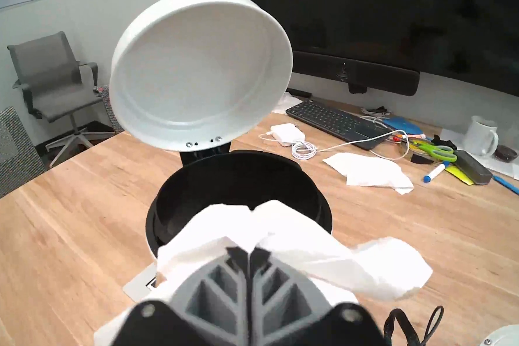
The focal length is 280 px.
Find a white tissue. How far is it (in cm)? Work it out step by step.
Position in the image: (364, 171)
Edge pixels: (328, 164), (409, 179)
Size in the image = √((409 - 328)² + (179 - 164)²) = 82 px
True size ≈ 19.5 cm
Distance = focal length × true size / size in the image = 280 × 19.5 / 82 = 66.6 cm
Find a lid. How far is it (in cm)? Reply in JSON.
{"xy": [204, 61], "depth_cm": 27.5}
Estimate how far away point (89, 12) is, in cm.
176.9
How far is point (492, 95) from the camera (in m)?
0.765
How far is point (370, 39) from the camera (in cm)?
80.8
